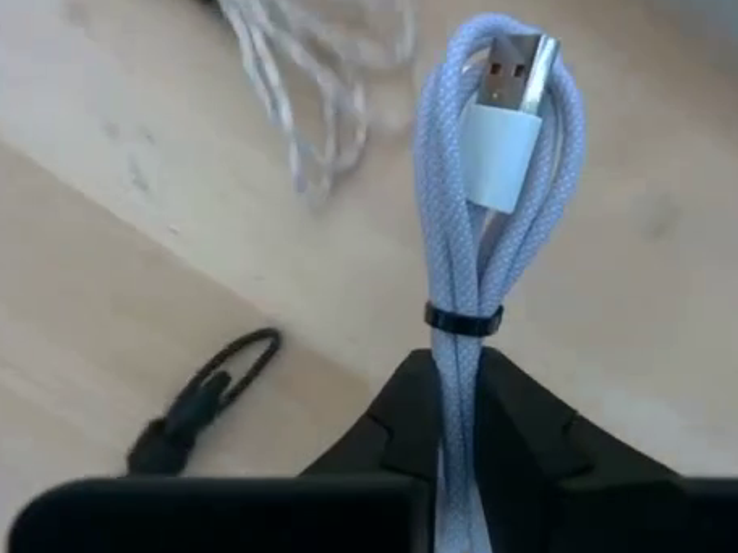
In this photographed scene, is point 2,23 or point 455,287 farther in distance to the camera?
point 2,23

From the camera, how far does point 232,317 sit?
185mm

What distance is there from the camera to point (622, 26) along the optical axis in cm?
18.0

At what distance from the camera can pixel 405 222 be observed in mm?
182

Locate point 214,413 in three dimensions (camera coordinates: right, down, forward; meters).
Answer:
(-0.050, 0.045, 0.173)

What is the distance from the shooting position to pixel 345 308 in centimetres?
18.3

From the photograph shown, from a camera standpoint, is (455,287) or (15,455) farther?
(15,455)

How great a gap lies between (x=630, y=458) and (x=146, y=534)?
2.05 inches

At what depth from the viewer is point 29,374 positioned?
0.188m

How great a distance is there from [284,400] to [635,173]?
0.479ft

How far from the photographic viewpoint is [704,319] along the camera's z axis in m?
0.176

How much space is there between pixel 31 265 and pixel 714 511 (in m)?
0.210

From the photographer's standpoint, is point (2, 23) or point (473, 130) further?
point (2, 23)

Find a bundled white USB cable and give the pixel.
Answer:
(492, 196)

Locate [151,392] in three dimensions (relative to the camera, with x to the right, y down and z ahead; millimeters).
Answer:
(-75, 40, 185)

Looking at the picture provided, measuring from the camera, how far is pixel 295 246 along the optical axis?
18.4cm

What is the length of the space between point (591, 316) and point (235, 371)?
0.125m

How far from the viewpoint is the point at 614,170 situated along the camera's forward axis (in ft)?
0.588
